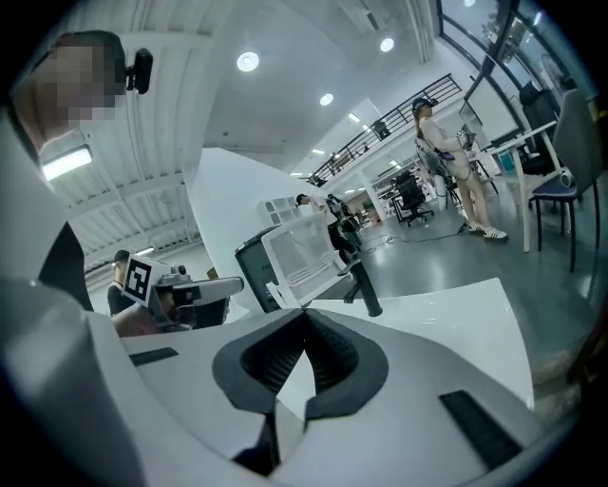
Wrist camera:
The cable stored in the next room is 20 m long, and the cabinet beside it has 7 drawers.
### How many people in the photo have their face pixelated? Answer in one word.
One

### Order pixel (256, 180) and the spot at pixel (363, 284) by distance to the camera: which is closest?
spot at pixel (363, 284)

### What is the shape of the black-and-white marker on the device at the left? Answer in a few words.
Roughly square

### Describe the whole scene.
A wide fisheye view shows a bright indoor workspace with white walls, ceiling lights and a railed upper level. Gripper jaws with dark ridged pads are in the foreground, near a white frame-like object with a dark handle. Several people are around the room, and there are desks and chairs on the right.

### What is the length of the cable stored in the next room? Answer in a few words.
20 m

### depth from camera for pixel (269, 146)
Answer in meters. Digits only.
5.83

